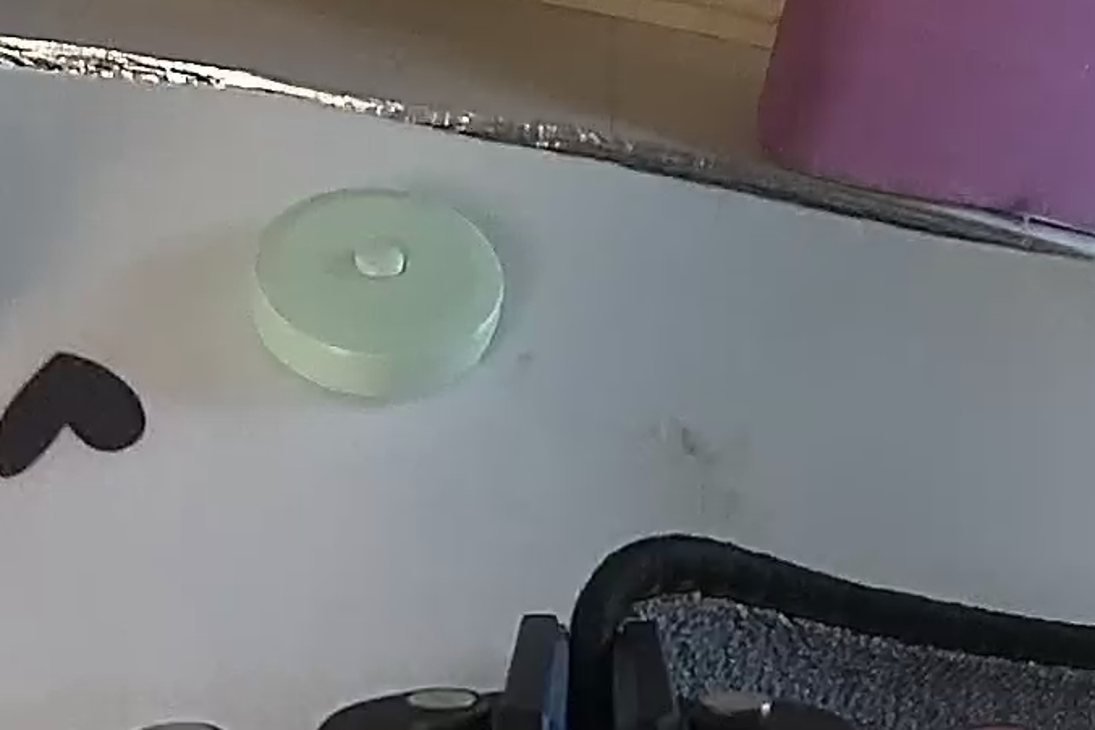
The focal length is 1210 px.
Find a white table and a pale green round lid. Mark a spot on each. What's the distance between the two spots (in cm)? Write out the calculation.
White table: pixel (757, 352), depth ≈ 26.1 cm
Pale green round lid: pixel (376, 290), depth ≈ 23.1 cm
Offset across the image ≈ 7.8 cm
Depth offset = 26.1 - 23.1 = 3.0 cm
Total distance = sqrt(offset across the image^2 + depth offset^2) = sqrt(7.8^2 + 3.0^2) = 8.4 cm
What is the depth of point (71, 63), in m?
0.279
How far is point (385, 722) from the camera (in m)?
0.097
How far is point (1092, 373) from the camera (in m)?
0.284
